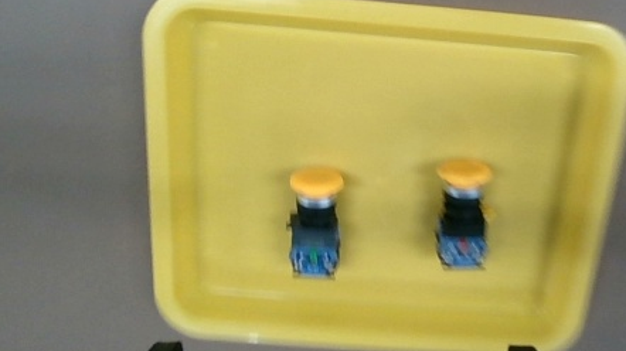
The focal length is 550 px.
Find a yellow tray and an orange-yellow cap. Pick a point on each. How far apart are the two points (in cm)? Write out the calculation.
Yellow tray: at (269, 85), depth ≈ 39.3 cm
Orange-yellow cap: at (315, 181), depth ≈ 39.8 cm
Gap in the image plane ≈ 7.6 cm
Depth gap = 39.8 − 39.3 = 0.5 cm
Distance = √(gap in the image plane² + depth gap²) = √(7.6² + 0.5²) = 7.6 cm
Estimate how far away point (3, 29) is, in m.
0.379
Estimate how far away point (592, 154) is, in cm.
40.0
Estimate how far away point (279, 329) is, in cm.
42.8
